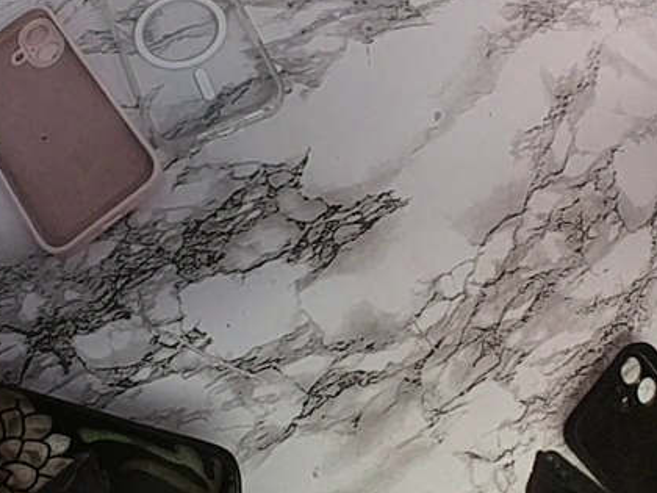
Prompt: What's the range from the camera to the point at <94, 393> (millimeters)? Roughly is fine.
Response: 233 mm

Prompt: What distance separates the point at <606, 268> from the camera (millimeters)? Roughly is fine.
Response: 281 mm

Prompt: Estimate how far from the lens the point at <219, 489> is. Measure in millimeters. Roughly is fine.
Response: 209 mm

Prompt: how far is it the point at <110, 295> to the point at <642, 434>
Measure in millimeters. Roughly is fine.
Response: 301 mm

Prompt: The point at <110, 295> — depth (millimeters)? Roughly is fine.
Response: 245 mm

